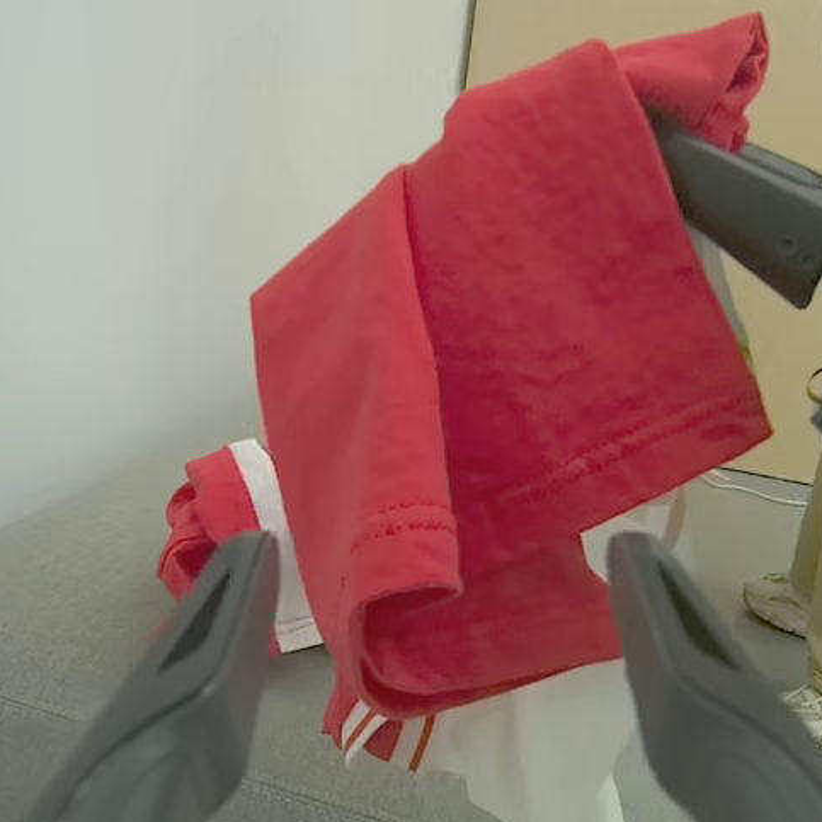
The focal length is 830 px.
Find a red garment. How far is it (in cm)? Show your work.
Location: (501, 371)
Endpoints: (485, 85), (600, 659)
Size in the image = √((600 − 485)² + (659 − 85)²) = 585 px
Physical size ≈ 15.5 cm
Distance = focal length × physical size / size in the image = 830 × 15.5 / 585 = 22.0 cm
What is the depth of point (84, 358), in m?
0.975
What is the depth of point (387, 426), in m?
0.182
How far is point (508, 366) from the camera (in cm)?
21.1
